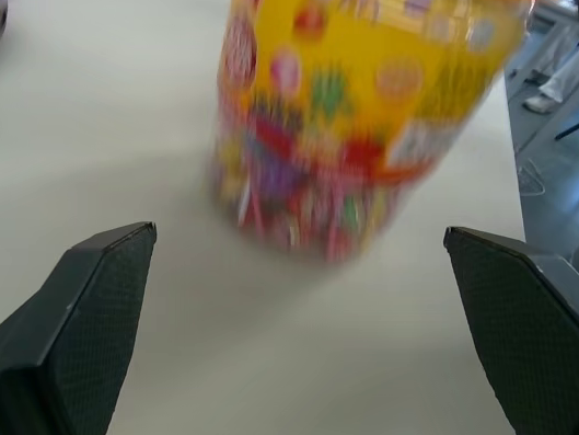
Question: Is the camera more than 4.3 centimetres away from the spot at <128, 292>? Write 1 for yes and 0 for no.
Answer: 1

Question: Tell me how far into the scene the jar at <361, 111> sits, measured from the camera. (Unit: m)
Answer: 0.174 metres

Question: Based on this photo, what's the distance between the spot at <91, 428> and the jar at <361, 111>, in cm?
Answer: 14.5 centimetres

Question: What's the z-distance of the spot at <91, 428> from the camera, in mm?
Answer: 67 millimetres

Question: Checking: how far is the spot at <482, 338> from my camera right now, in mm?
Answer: 89 millimetres

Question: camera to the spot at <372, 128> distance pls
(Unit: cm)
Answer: 17.9 centimetres

